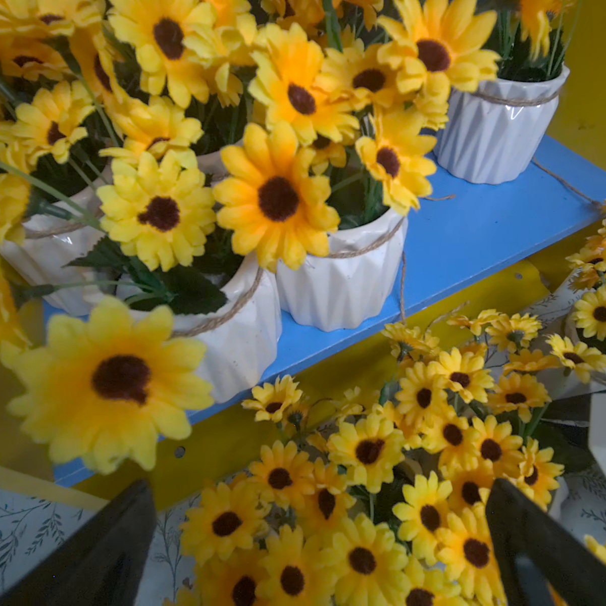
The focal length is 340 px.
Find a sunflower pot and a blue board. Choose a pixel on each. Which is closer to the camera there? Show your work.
Sunflower pot: at (334, 293), depth ≈ 19.3 cm
Blue board: at (471, 234), depth ≈ 28.3 cm
Comparison: 19.3 < 28.3
Answer: sunflower pot
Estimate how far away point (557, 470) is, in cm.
17.8
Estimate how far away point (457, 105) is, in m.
0.294
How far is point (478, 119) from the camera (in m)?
0.283
